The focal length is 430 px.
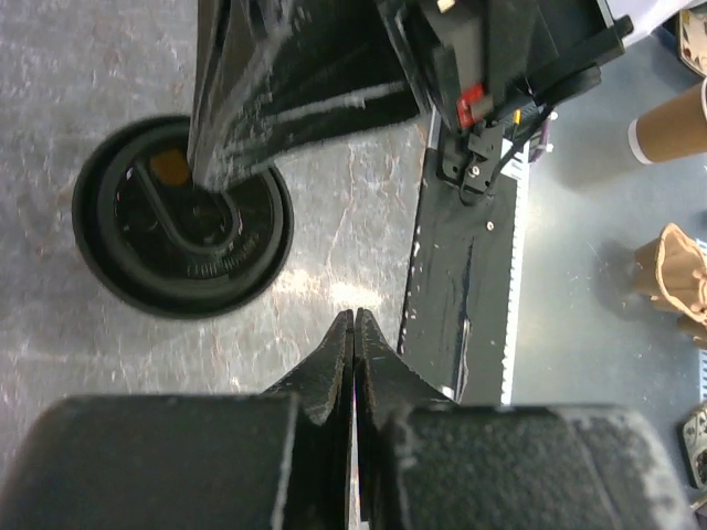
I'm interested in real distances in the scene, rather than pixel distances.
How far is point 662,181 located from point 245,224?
24.39 inches

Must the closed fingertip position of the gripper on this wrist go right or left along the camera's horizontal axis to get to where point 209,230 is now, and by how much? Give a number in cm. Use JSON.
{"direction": "left", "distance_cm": 6.0}

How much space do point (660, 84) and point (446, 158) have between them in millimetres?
446

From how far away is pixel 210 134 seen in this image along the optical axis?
0.412ft

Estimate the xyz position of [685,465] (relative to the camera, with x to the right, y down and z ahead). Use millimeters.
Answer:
(396, 242, 522)

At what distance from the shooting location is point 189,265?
171 mm

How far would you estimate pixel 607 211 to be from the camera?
0.516 metres

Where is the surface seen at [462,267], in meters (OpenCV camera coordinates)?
(0.094, 0.001, 0.398)

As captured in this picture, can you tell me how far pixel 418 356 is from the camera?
0.363 meters

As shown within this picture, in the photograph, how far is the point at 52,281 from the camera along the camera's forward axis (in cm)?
25.2

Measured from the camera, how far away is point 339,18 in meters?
0.102

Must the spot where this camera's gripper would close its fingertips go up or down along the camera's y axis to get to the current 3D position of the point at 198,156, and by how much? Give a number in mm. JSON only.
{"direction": "up", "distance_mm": 54}

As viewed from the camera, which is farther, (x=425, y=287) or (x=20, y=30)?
(x=425, y=287)

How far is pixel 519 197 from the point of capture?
44.7cm

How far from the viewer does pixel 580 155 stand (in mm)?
508

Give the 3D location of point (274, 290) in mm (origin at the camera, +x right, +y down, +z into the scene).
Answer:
(-62, 18, 314)

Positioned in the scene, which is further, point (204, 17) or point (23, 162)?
point (23, 162)

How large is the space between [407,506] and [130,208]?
0.550ft

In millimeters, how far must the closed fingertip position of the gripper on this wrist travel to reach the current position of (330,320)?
185

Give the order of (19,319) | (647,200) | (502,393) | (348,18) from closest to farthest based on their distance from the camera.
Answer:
1. (348,18)
2. (19,319)
3. (502,393)
4. (647,200)

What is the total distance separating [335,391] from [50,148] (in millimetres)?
273

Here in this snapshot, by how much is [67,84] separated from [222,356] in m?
0.199

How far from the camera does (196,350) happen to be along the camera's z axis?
0.931 feet

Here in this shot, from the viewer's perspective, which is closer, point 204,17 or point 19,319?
point 204,17

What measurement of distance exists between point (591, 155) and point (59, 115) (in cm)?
53.1

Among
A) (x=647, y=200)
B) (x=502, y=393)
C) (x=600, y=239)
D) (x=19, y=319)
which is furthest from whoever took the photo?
(x=647, y=200)

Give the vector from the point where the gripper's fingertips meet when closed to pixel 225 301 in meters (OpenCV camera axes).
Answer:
(-0.055, -0.004, 0.034)
